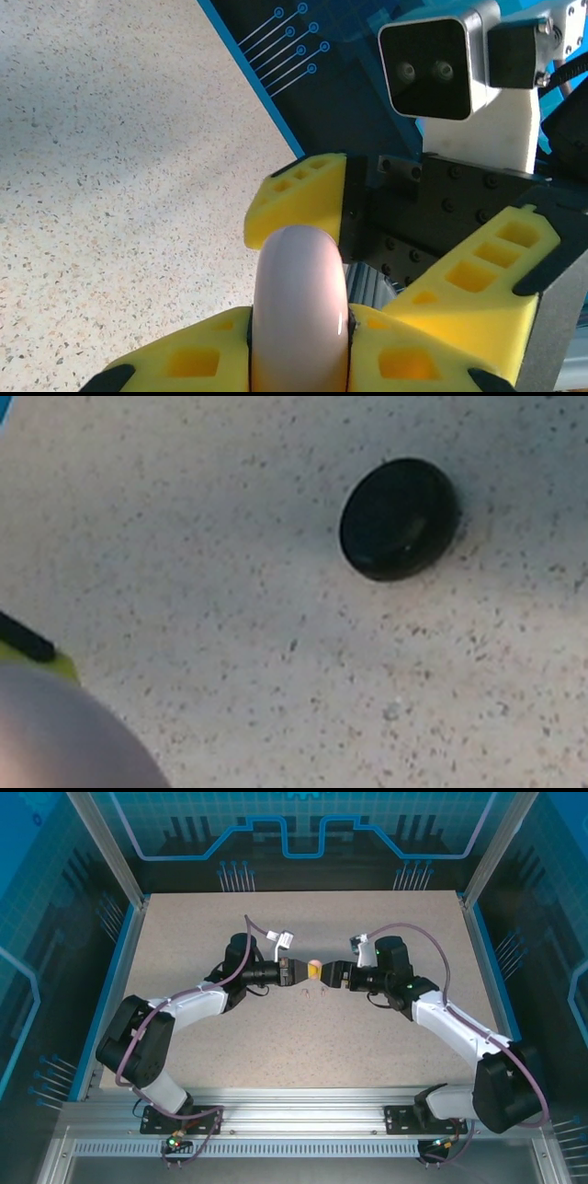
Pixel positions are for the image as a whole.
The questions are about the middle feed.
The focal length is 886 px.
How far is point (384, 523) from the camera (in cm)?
33.5
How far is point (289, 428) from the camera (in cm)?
42.5
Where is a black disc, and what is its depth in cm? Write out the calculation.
Pixel: (400, 516)
Opposite edges: (352, 566), (445, 474)
Size in pixels = √((445 - 352)² + (566 - 474)²) = 131 px
Actual size ≈ 4.8 cm
Depth = focal length × actual size / size in pixels = 886 × 4.8 / 131 = 32.5 cm
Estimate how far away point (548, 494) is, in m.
0.310
